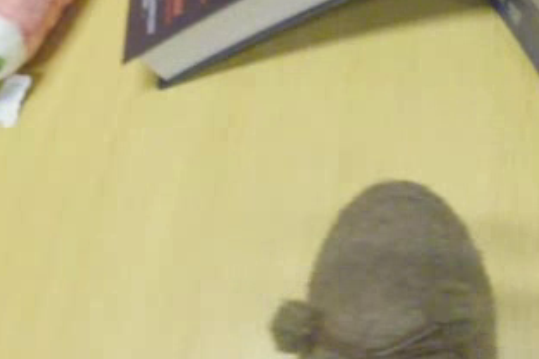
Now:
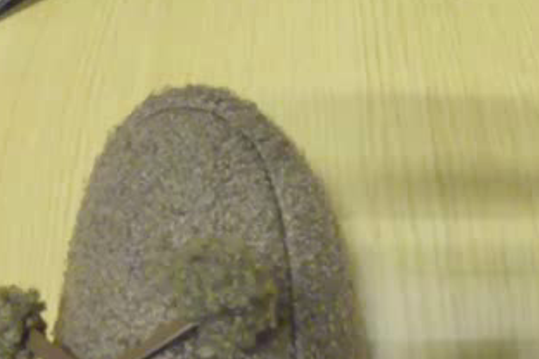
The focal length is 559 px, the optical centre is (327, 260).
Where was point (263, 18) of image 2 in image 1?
[423, 121]
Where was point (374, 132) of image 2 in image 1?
[499, 222]
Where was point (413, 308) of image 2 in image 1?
[522, 357]
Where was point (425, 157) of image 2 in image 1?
[535, 242]
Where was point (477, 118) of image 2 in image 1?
out of view
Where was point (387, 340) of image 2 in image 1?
out of view
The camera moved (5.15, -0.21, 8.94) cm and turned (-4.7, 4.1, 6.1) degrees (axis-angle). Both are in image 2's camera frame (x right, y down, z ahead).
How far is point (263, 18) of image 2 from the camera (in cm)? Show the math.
Match in image 1: (423, 121)
Lens distortion: too large to triangulate
Depth ≈ 22.6 cm
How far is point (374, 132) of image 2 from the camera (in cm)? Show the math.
Match in image 1: (499, 222)
Lens distortion: too large to triangulate
Depth ≈ 20.3 cm
